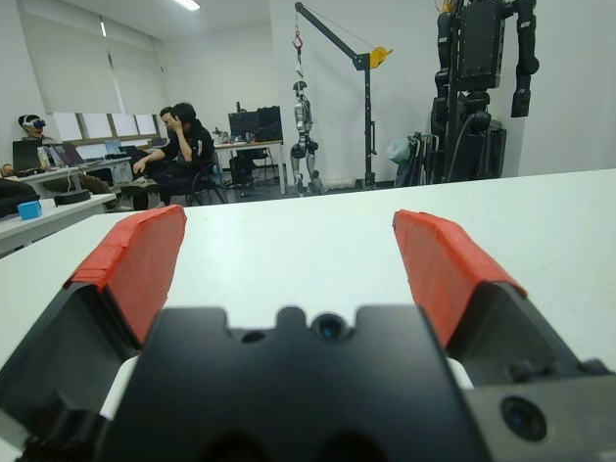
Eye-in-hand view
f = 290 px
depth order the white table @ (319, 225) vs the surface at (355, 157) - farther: surface at (355, 157)
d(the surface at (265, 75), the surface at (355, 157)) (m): 2.31
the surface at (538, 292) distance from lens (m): 0.27
